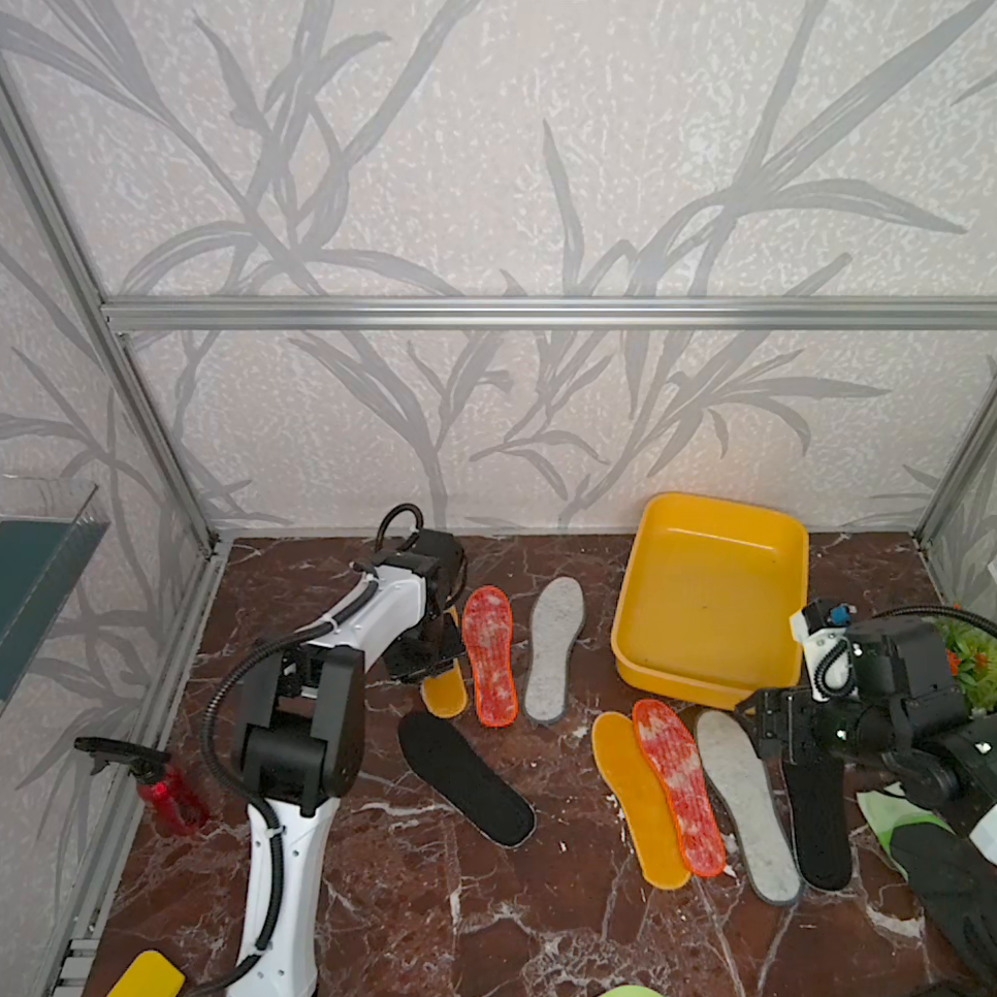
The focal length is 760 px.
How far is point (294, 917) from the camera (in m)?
0.636
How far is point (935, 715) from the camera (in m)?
0.571
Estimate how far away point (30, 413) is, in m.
0.863
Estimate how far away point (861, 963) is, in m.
0.821
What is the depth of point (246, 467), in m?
1.167
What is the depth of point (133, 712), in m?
1.069
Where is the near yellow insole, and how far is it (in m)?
(616, 747), 0.984 m
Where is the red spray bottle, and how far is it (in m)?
(175, 813), 0.904 m
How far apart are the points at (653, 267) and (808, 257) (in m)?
0.188
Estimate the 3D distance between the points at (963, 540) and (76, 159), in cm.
128.6
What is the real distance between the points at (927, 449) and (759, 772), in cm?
57.6
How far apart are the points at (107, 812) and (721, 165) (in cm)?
108.6
